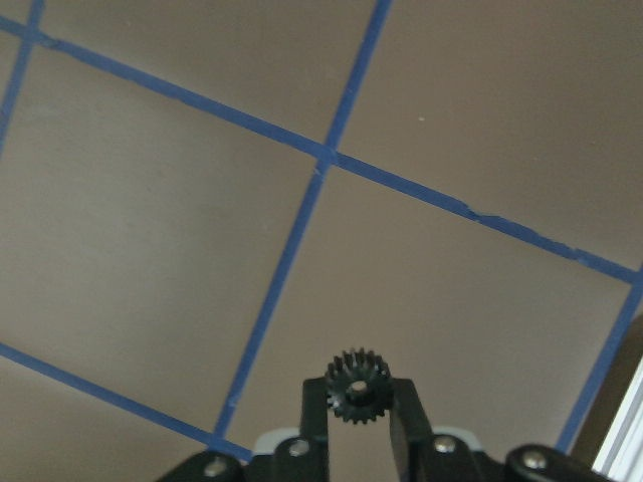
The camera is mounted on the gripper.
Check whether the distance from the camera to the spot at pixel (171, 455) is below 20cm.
No
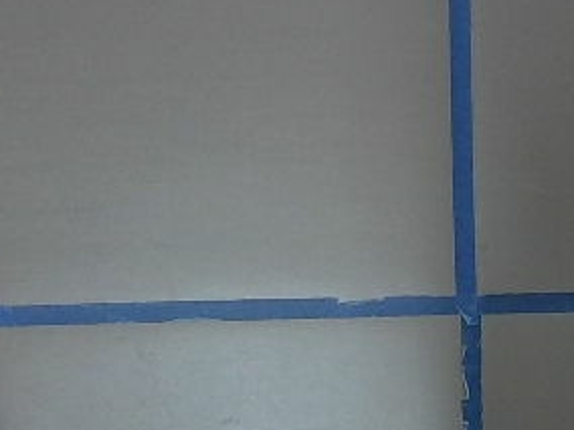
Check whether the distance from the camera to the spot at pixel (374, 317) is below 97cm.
Yes
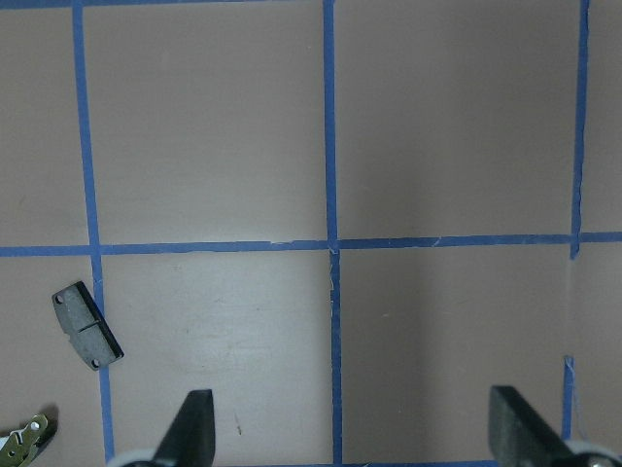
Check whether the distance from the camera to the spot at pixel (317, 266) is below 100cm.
Yes
